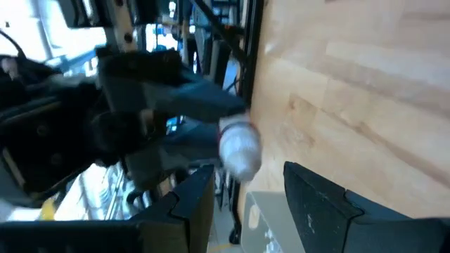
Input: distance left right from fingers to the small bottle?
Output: Left 0.005 m
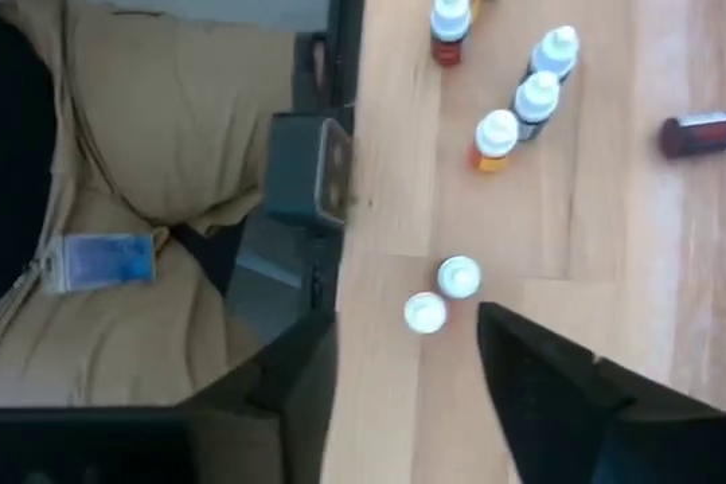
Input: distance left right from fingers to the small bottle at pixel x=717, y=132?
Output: Right 0.142 m
